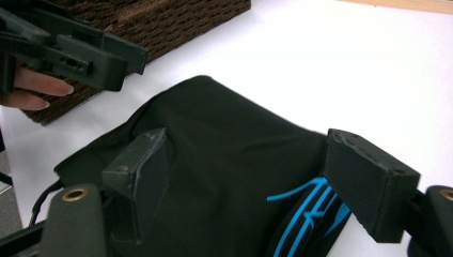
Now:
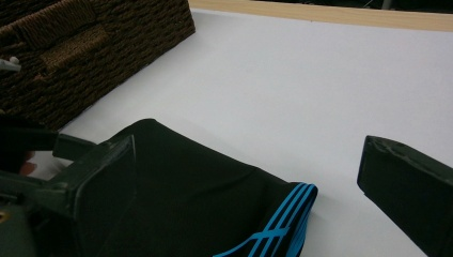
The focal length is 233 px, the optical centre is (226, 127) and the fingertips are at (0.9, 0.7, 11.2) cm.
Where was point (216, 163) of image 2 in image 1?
[270, 121]
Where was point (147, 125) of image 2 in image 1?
[204, 81]
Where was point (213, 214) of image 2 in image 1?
[266, 164]
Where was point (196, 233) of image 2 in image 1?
[249, 178]
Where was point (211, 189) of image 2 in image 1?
[263, 143]
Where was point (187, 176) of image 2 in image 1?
[240, 129]
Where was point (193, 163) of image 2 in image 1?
[247, 119]
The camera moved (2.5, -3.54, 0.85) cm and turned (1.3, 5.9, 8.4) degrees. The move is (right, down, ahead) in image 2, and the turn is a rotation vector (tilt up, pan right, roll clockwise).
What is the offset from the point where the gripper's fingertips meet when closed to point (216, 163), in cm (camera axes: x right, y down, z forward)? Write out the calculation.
In image 1: (270, 121)
Lens distortion: small
With the camera's turn undone = (270, 121) rotated by (-1.3, -5.9, -8.4) degrees = (245, 122)
Shift in y = 122 − 163 = -41 px
Pixels from centre = 122 − 127 = -5 px
Depth = (focal length × move down − pixels from centre × move ahead) / shift = (233 × (-3.54) − (-5) × 0.85) / (-41) = (-824.82 − (-4.25)) / (-41) = -820.57 / (-41) = 20.0 cm
Right of the camera = (x − centre x) × depth / focal length = (216 − 226) × 20.0 / 233 = -0.9 cm
Down from the camera = (y − centre y) × depth / focal length = (163 − 127) × 20.0 / 233 = 3.1 cm
Offset = (right, down, depth) − fingertips = (-0.9, 3.1, 20.0) − (0.9, 0.7, 11.2) = (-1.8, 2.4, 8.8) cm
Between the fingers? no
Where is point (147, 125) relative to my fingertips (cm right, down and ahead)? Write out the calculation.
In image 1: (204, 81)
Lens distortion: small
With the camera's turn undone = (204, 81) rotated by (-1.3, -5.9, -8.4) degrees = (173, 91)
Shift in y = 91 − 125 = -34 px
Pixels from centre = 91 − 127 = -36 px
Depth = (focal length × move down − pixels from centre × move ahead) / shift = (233 × (-3.54) − (-36) × 0.85) / (-34) = (-824.82 − (-30.6)) / (-34) = -794.22 / (-34) = 23.4 cm
Right of the camera = (x − centre x) × depth / focal length = (147 − 226) × 23.4 / 233 = -7.9 cm
Down from the camera = (y − centre y) × depth / focal length = (125 − 127) × 23.4 / 233 = -0.2 cm
Offset = (right, down, depth) − fingertips = (-7.9, -0.2, 23.4) − (0.9, 0.7, 11.2) = (-8.8, -0.9, 12.2) cm
Between the fingers? no
